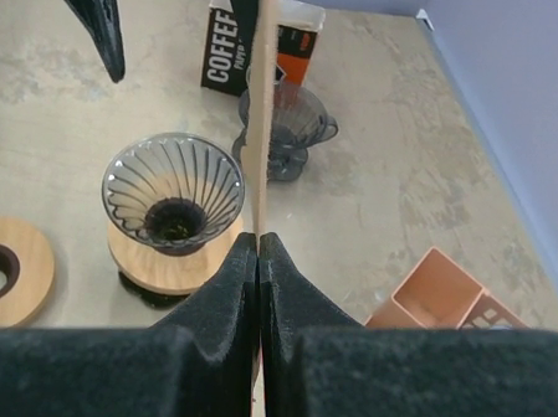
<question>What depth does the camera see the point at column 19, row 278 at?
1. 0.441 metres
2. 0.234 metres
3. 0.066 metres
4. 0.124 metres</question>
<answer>1</answer>
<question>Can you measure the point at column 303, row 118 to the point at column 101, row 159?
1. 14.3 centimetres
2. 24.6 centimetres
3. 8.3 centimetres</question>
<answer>2</answer>
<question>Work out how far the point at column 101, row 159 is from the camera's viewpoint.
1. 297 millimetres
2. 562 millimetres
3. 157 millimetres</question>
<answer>2</answer>
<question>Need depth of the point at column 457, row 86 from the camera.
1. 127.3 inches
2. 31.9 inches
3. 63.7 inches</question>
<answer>2</answer>
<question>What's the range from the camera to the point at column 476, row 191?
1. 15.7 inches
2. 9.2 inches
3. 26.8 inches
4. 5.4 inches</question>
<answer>3</answer>
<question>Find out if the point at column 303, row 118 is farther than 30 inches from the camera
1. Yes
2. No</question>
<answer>2</answer>
